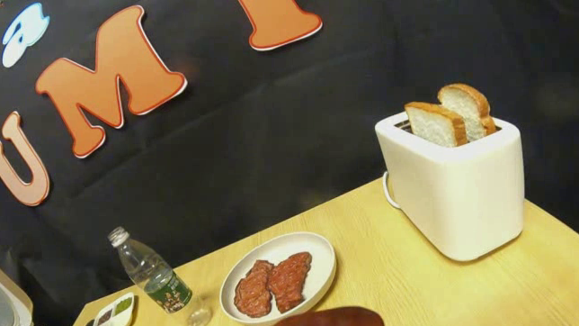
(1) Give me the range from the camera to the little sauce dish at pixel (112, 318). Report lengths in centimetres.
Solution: 50.2 cm.
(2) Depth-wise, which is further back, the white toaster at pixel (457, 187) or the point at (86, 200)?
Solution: The point at (86, 200).
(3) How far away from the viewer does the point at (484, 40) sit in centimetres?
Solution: 58.4 cm.
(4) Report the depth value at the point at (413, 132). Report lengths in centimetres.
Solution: 36.1 cm.
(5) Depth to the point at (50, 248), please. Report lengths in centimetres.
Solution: 74.8 cm.
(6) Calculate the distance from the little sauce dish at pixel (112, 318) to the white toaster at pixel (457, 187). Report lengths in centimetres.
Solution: 75.7 cm.
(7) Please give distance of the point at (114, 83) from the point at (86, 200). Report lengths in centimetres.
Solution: 38.4 cm.
